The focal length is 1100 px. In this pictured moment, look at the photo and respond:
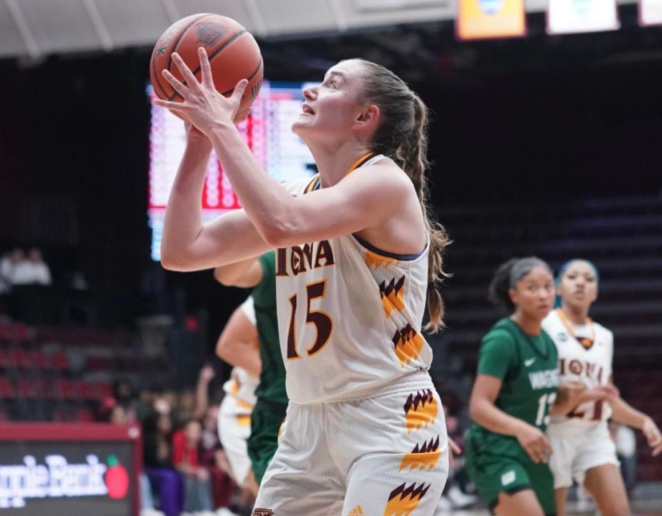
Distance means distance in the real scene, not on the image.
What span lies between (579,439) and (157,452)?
606 centimetres

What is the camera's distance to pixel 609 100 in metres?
19.7

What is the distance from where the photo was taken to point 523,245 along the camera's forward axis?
18391mm

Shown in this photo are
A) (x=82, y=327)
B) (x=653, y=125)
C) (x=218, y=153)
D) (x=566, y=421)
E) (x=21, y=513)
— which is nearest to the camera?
(x=218, y=153)

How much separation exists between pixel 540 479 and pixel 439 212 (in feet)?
47.0

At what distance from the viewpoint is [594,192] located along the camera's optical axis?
19188mm

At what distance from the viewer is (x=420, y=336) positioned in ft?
9.26

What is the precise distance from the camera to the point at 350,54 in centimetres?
1636

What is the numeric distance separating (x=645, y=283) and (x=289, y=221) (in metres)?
16.2

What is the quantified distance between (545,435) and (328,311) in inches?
108

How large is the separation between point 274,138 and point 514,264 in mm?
7632

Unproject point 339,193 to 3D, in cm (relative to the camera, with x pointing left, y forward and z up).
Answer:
(-2, 266, 16)

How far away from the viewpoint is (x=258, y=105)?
12.9m

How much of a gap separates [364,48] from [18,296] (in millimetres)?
6214

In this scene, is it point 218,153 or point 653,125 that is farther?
point 653,125

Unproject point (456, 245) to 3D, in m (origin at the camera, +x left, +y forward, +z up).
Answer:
(-2.17, 18.91, 0.22)

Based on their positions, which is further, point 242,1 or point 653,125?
point 653,125

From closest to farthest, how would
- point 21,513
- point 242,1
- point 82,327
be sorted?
point 21,513 → point 242,1 → point 82,327

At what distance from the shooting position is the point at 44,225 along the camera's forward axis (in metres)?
17.4

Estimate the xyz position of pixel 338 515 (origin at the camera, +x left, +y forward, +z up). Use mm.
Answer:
(-20, 2787, -655)

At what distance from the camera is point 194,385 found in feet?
50.1

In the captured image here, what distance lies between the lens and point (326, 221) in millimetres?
2615
